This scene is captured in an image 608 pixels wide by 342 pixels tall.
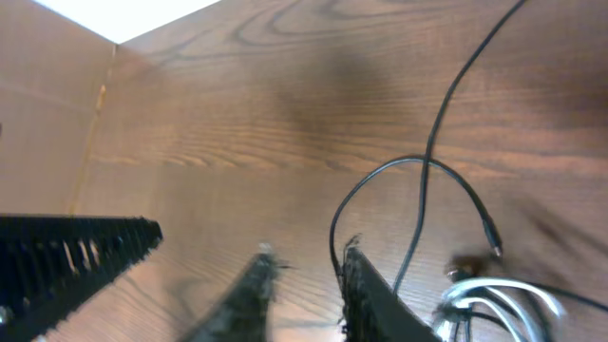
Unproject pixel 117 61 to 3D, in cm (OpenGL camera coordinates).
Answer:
(-52.0, 30.6, -86.4)

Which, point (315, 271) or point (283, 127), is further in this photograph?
point (283, 127)

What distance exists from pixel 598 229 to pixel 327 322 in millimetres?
270

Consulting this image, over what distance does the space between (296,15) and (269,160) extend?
0.240 meters

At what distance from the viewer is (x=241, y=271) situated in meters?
0.446

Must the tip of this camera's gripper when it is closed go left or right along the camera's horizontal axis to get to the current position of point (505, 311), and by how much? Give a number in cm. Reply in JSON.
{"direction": "right", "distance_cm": 17.9}

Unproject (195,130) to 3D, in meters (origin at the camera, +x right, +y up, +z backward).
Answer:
(-0.201, 0.073, -0.584)

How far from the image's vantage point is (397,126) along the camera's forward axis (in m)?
0.361

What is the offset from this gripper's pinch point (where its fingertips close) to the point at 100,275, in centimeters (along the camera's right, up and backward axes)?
(-9.7, -1.6, -5.3)

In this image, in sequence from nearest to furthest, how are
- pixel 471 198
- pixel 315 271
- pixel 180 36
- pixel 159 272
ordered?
pixel 471 198, pixel 315 271, pixel 159 272, pixel 180 36

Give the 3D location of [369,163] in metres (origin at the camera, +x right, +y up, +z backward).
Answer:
(0.081, 0.007, -0.371)

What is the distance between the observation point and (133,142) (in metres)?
0.708

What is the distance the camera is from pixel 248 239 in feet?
1.481

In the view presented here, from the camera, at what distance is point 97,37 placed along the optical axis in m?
0.849

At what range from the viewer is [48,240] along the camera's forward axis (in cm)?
14.1

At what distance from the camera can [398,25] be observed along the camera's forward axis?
0.389 meters

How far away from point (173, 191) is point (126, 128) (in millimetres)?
282

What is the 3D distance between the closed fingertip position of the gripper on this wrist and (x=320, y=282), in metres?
0.298

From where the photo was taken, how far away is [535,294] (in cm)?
26.0

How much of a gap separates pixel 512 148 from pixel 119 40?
98.3cm

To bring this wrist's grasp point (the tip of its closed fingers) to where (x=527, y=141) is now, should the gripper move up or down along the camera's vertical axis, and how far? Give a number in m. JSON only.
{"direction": "up", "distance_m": 0.061}

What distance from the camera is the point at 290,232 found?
413 mm

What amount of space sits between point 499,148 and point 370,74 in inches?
6.89

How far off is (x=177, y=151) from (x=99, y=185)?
313 mm

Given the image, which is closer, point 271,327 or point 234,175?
point 271,327

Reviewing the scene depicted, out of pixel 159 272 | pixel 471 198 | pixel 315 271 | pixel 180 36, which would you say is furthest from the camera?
pixel 180 36

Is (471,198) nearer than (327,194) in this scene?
Yes
